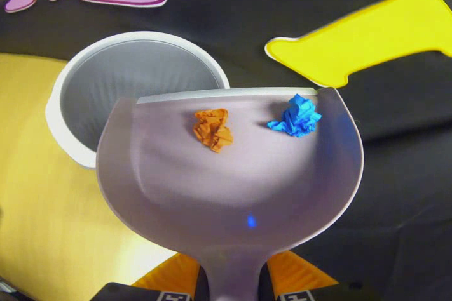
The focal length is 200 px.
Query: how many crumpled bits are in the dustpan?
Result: There are two crumpled bits in the dustpan.
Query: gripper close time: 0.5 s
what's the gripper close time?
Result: The gripper close time is 0.5 s.
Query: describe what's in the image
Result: A pale dustpan holding an orange and a blue crumpled piece is held beside a grey bin with a white rim, with a yellow flat shape on the dark surface nearby.
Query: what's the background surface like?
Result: part black, part yellow
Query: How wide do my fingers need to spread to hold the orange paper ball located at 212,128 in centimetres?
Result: 2.9 cm or so.
